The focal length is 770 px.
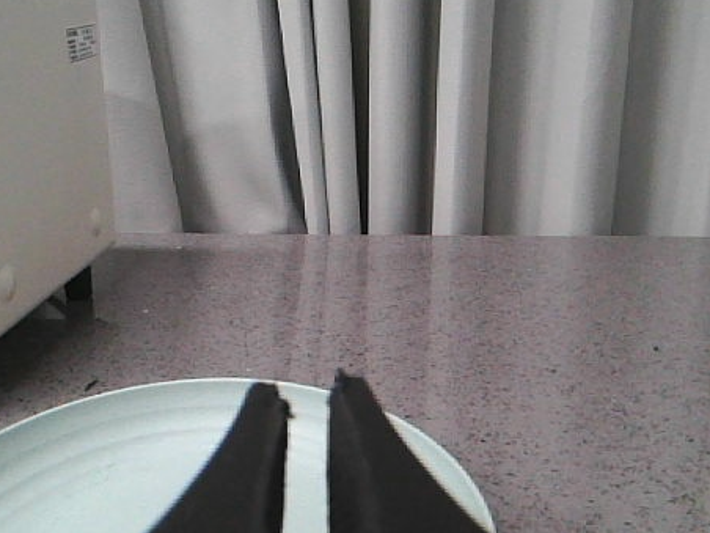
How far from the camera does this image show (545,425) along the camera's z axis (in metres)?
0.370

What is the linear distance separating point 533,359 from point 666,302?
0.143 metres

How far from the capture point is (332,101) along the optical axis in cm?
65.8

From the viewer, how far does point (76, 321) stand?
18.94 inches

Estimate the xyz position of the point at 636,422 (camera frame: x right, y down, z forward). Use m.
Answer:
(0.132, 0.072, 0.375)

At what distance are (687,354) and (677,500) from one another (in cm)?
15.0

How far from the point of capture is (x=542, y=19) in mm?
659

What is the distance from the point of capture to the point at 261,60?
0.667 metres

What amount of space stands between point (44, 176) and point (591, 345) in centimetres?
32.6

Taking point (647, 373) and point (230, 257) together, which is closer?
point (647, 373)

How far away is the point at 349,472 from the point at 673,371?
0.373 m

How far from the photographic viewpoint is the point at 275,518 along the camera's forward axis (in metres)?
0.091

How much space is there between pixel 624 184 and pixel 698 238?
78mm

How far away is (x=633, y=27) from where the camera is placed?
0.666 meters

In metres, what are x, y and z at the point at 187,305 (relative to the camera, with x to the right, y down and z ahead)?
(-0.112, 0.026, 0.512)

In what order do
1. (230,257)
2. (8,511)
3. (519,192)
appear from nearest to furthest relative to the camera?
1. (8,511)
2. (230,257)
3. (519,192)

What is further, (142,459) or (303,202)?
(303,202)

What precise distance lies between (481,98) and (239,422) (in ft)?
2.012

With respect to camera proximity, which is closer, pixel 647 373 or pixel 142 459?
pixel 142 459

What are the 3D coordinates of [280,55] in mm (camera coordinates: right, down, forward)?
(-66, -186, 671)

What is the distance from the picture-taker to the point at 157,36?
66.6cm

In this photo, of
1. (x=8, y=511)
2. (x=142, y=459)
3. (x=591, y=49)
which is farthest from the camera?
(x=591, y=49)

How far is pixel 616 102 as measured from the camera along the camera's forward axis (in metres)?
0.677
